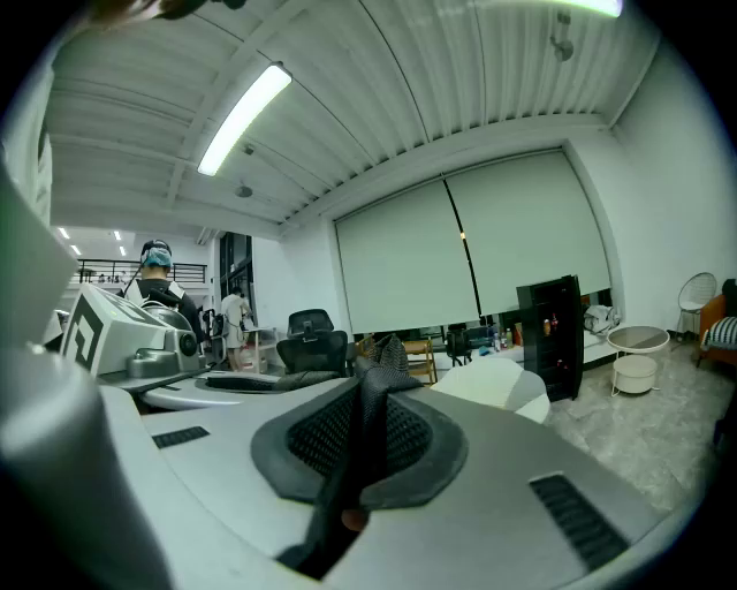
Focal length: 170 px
Identify the one closer to the camera: the spot at (305, 299) or the spot at (363, 346). the spot at (363, 346)
camera to the spot at (397, 290) distance pls
No need to be exact. Don't use digits. two hundred sixteen centimetres
From where the camera is, is the spot at (409, 195) the more distant one compared to the spot at (522, 312)? yes
How far into the scene is the spot at (261, 191), counting from the camera? No need to be exact. Don't use digits. two hundred centimetres
From where this photo was taken, how far away is the spot at (361, 205)? No need to be exact. Don't use digits. two hundred thirty-nine centimetres
